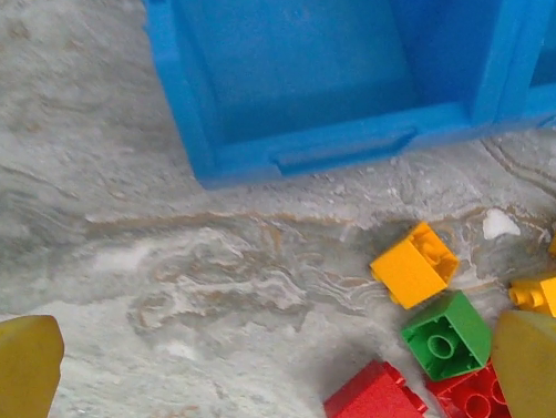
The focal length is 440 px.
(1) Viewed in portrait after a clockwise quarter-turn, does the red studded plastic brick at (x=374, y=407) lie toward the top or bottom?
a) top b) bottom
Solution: b
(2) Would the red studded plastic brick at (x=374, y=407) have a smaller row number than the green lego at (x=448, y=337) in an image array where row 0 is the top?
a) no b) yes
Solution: a
